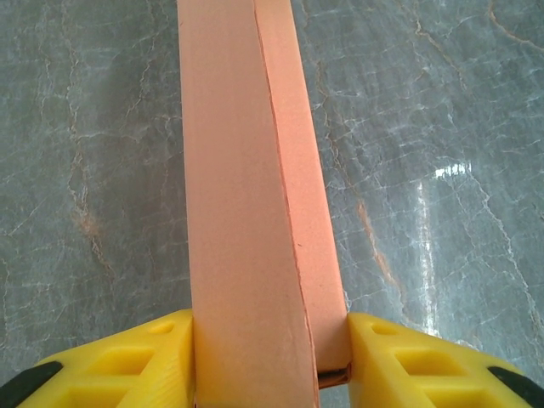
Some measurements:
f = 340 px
Operator: what's the side-to-side gap from the fingers to the box @ (238, 170)
Use cm. Tell me briefly.
Robot: Estimate: 1.0 centimetres left.
Operator: What is the up/down distance the TCP must travel in the tool frame to align with the box @ (238, 170)? Use cm. Answer in a sentence.
Robot: Offset is 4.0 centimetres up.
Operator: how far do the fingers have to go forward to get to the box @ (238, 170)
Use cm. Tell me briefly.
Robot: 1.9 centimetres forward.
